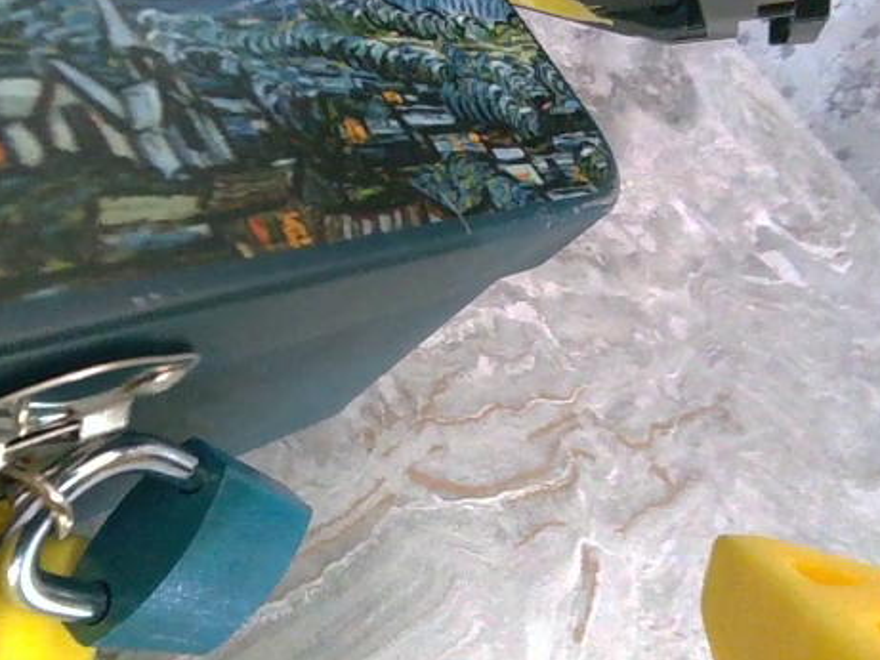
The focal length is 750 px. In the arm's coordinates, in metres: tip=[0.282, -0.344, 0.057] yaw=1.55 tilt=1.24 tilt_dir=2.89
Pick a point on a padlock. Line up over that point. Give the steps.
Padlock: at (195, 550)
Going straight down, the gripper lands at: (260, 656)
Gap right in the picture ≈ -0.027 m
Gap up in the picture ≈ -0.003 m
Picture right, in the arm's axes = (cos(yaw), sin(yaw)) = (cos(1.55), sin(1.55)) = (0.021, 1.000)
Picture up, in the arm's axes = (-sin(yaw), cos(yaw)) = (-1.000, 0.021)
Move = gap right · picture right + gap up · picture up = -0.027 · (0.021, 1.000) + (-0.003) · (-1.000, 0.021) = (0.002, -0.027) m
Goal = tip + move = (0.282, -0.344) + (0.002, -0.027) = (0.284, -0.371) m
Distance to move = √(0.002² + (-0.027)²) = 0.027 m
Lined up before moving (within 0.02 m)? 0.027 ≥ 0.02, so no
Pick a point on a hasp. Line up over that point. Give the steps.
Hasp: at (60, 412)
Going straight down, the gripper lands at: (260, 656)
Gap right in the picture ≈ -0.046 m
Gap up in the picture ≈ -0.005 m, ignoring height (the point only appears above the landing spot because of the viewpoint)
Picture right, in the arm's axes = (cos(yaw), sin(yaw)) = (cos(1.55), sin(1.55)) = (0.021, 1.000)
Picture up, in the arm's axes = (-sin(yaw), cos(yaw)) = (-1.000, 0.021)
Move = gap right · picture right + gap up · picture up = -0.046 · (0.021, 1.000) + (-0.005) · (-1.000, 0.021) = (0.004, -0.046) m
Goal = tip + move = (0.282, -0.344) + (0.004, -0.046) = (0.286, -0.390) m
Distance to move = √(0.004² + (-0.046)²) = 0.046 m
Lined up before moving (within 0.02 m)? 0.046 ≥ 0.02, so no
